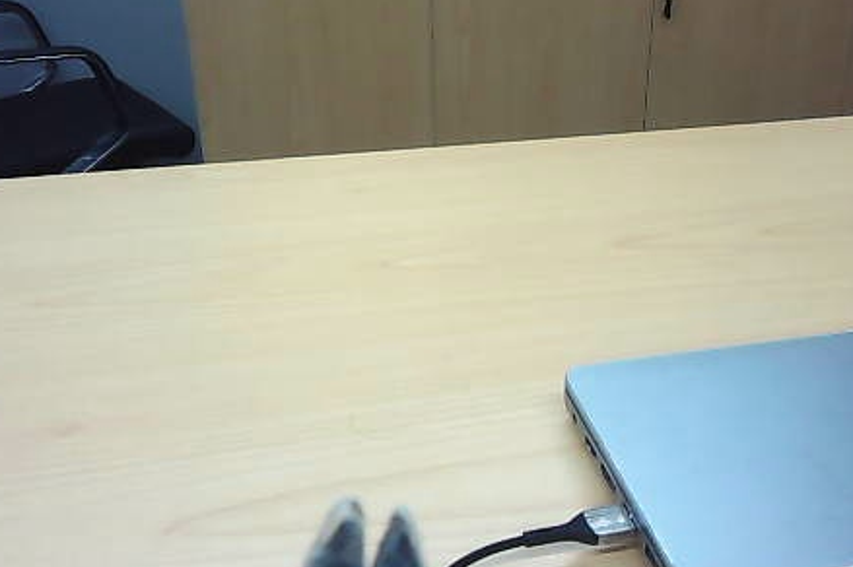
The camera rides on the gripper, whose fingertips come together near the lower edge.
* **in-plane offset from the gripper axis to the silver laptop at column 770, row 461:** right: 0.129 m / down: 0.177 m
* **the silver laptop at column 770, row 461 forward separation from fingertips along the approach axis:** 0.187 m
